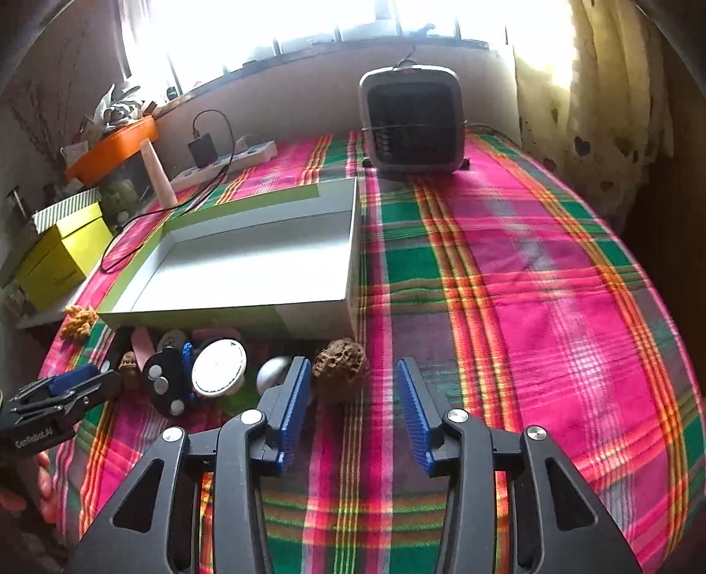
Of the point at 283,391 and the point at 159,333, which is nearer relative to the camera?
the point at 283,391

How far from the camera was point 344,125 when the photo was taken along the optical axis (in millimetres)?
531

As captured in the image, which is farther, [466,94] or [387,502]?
[466,94]

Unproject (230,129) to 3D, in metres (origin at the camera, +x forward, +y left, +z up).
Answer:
(0.524, 0.292, 0.407)

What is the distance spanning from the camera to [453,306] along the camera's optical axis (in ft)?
0.531

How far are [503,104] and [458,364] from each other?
666mm

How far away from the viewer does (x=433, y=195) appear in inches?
10.12

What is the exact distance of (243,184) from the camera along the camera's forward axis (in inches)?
14.79

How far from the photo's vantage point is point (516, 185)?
259 millimetres

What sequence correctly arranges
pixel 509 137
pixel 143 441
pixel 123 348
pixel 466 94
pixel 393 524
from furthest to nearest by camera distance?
pixel 509 137
pixel 466 94
pixel 123 348
pixel 143 441
pixel 393 524

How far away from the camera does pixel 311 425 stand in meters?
0.127

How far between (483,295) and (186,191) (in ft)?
1.857

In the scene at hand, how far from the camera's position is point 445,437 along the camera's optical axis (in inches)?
2.80

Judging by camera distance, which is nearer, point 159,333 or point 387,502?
point 387,502

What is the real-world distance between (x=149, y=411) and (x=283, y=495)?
0.384 ft

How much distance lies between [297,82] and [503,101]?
1.595ft

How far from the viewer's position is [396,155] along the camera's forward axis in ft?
0.911

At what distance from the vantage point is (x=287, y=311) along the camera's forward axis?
139mm

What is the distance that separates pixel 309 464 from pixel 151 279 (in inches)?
10.44

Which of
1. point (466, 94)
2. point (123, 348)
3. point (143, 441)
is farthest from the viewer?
point (466, 94)

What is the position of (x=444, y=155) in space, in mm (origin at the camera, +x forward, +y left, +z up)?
(262, -104, 157)

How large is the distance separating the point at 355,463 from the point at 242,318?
99 millimetres

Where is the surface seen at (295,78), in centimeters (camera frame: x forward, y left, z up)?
(45.5, 12.4, 48.5)
